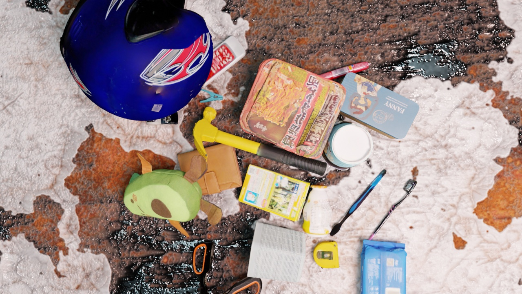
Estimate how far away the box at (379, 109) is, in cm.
80.2
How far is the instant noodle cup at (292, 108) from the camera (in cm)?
77.8
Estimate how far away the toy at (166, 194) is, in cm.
80.3
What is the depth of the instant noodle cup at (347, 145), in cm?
77.5
